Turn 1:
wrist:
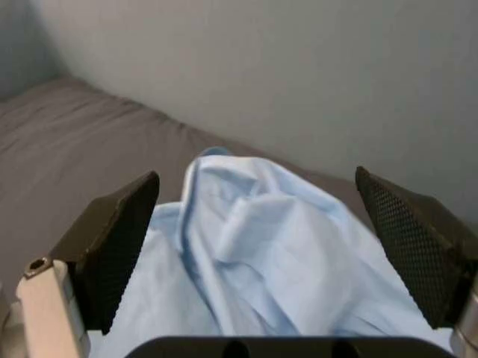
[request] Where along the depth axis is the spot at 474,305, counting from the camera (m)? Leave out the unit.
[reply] 0.067
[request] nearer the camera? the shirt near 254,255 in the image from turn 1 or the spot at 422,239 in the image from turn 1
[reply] spot at 422,239 in the image from turn 1
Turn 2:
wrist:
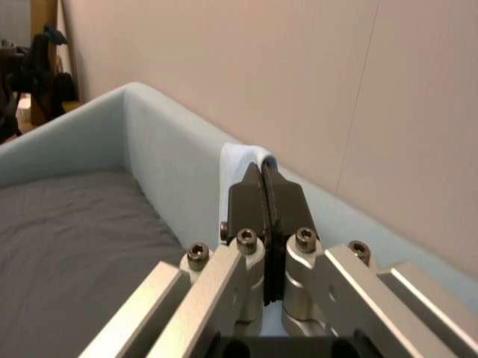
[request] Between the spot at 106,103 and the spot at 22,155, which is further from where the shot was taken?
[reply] spot at 106,103
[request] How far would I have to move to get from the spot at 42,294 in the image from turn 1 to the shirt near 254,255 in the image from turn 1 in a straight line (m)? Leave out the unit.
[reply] 0.290
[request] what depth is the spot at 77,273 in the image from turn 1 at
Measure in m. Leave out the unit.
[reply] 0.069
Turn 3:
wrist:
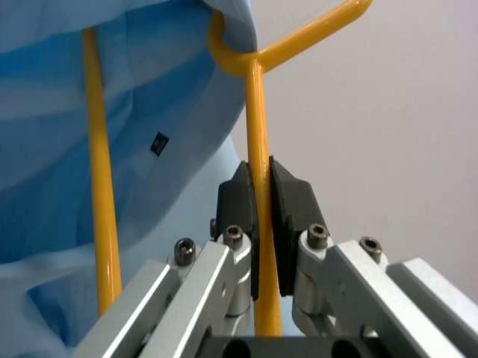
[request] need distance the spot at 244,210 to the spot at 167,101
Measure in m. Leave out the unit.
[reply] 0.117
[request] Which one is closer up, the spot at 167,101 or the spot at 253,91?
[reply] spot at 253,91
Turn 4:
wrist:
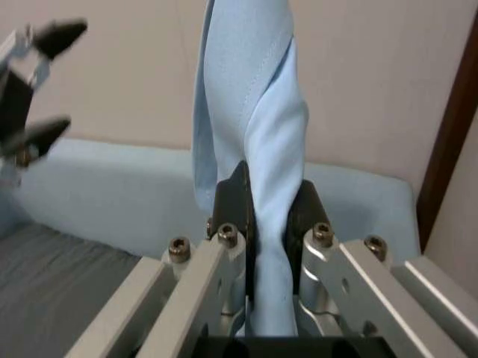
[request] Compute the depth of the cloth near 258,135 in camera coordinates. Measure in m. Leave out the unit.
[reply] 0.119
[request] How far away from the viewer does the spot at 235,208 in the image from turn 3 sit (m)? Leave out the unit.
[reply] 0.103
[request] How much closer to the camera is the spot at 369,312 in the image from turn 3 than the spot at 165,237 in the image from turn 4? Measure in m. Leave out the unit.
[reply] 0.945
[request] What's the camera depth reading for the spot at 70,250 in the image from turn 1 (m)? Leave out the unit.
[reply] 0.075
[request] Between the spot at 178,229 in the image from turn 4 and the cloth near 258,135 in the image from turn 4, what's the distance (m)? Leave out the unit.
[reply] 0.886
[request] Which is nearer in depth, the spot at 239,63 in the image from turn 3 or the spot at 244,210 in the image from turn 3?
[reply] spot at 244,210 in the image from turn 3
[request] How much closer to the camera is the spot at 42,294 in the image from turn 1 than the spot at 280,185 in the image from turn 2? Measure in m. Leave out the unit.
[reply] 0.061
